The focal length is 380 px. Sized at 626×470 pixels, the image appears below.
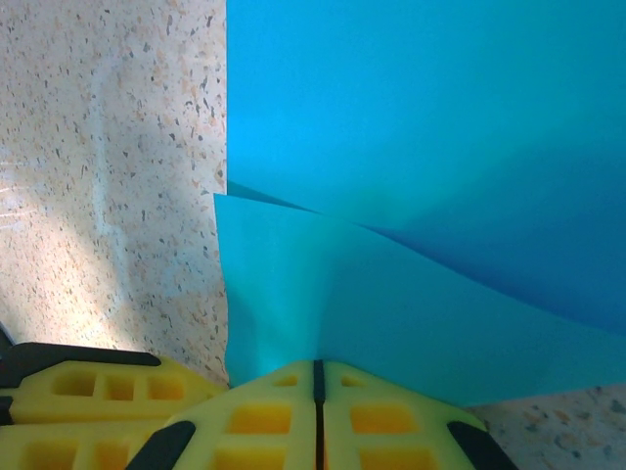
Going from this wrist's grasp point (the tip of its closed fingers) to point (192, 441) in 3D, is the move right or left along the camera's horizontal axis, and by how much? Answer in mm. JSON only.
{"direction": "left", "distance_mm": 20}

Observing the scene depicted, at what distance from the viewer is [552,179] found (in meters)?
0.055

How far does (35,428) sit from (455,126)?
0.349 feet

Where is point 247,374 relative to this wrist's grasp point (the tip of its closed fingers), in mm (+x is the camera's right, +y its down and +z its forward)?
(-21, 5, 20)

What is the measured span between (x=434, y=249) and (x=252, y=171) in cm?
4.8

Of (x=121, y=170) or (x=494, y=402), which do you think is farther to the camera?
(x=121, y=170)

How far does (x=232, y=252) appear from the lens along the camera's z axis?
104 mm

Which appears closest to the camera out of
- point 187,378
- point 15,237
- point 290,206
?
point 290,206

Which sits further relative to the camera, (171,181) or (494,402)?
(171,181)

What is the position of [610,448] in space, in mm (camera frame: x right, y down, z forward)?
(46, 32, 59)

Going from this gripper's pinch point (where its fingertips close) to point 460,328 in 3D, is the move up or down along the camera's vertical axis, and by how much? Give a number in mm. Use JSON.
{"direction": "up", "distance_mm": 19}

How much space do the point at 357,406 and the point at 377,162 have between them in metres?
0.045

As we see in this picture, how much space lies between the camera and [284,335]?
9.8cm

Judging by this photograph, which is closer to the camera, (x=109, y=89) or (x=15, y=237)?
(x=109, y=89)

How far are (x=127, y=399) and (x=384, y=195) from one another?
3.66 inches

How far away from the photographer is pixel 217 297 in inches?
4.59

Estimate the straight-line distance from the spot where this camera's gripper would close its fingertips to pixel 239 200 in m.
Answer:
0.049

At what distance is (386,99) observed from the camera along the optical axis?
0.069 meters

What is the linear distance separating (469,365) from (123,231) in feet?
0.430

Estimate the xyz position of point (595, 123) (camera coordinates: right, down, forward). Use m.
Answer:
(0.038, -0.015, 0.051)

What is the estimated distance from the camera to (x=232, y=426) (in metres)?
0.066

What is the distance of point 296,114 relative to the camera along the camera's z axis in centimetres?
8.2

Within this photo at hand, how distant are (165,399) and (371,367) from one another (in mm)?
69

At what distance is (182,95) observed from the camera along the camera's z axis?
10.6 centimetres

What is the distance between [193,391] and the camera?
11.2cm

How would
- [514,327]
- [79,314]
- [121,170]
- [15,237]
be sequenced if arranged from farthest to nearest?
1. [15,237]
2. [79,314]
3. [121,170]
4. [514,327]

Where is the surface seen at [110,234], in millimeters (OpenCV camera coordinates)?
(-83, -2, 155)
